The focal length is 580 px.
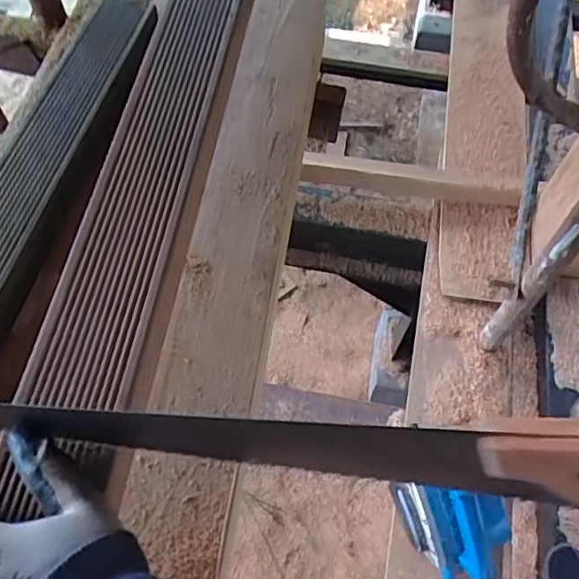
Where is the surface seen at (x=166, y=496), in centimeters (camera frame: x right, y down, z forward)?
(-8.9, 15.0, 42.3)

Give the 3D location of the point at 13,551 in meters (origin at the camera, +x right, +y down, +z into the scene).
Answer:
(-0.130, 0.124, 0.276)

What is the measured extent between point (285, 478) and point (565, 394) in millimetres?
1053

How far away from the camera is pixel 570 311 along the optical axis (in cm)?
119.4

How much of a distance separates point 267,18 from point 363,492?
1547 millimetres

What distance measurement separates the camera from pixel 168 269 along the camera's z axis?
16.41 inches

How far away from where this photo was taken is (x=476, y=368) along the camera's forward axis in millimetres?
1116

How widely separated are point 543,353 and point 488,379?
0.175 meters

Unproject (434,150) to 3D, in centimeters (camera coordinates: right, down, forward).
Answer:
(64.6, -62.2, 261.2)

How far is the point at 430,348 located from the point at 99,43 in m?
0.785

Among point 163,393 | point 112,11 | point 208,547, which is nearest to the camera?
point 208,547

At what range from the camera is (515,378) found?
52.24 inches

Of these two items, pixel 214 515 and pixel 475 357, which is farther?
pixel 475 357

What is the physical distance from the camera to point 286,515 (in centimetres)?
188.2

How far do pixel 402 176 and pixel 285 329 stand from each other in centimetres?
105.1

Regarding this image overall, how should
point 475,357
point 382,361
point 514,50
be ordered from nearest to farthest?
point 514,50, point 475,357, point 382,361

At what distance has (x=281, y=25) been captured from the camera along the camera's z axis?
739mm

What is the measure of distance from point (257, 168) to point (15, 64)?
47.7cm

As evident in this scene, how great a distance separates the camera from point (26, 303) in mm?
553

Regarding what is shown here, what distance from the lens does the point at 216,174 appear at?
0.573 meters

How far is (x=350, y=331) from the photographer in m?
2.142

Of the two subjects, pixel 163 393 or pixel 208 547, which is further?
pixel 163 393

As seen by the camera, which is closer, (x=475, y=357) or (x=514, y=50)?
(x=514, y=50)
